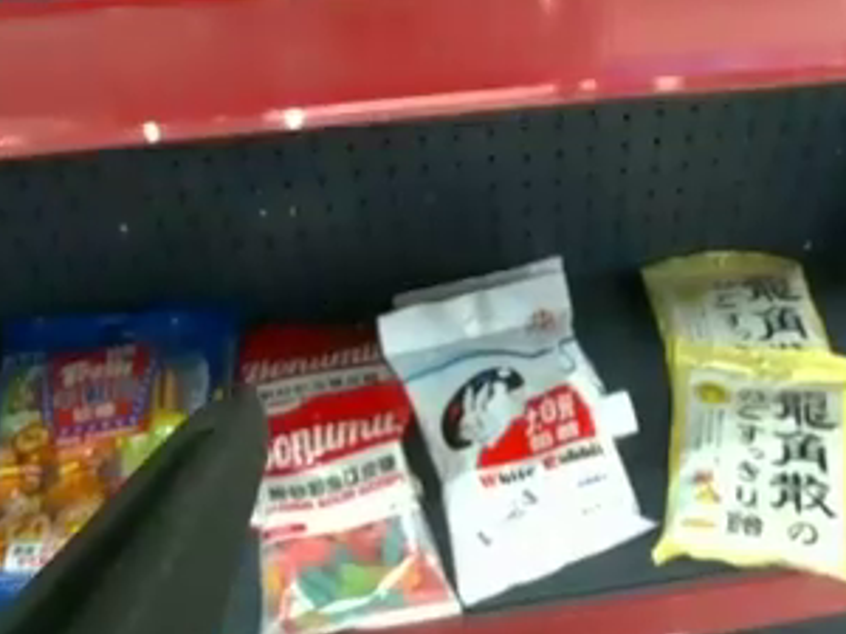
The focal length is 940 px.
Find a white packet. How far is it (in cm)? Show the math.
Position in the image: (483, 353)
Edge pixels: (466, 293), (558, 569)
Size in pixels = √((558 − 466)² + (569 − 293)²) = 291 px
Real size ≈ 21.2 cm
Distance from the camera = focal length × real size ÷ size in pixels = 940 × 21.2 ÷ 291 = 68.5 cm
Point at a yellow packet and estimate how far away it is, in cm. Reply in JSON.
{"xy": [759, 511], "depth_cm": 62.4}
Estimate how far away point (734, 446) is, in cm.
65.5
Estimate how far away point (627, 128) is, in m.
0.682
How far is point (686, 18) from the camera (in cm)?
28.1
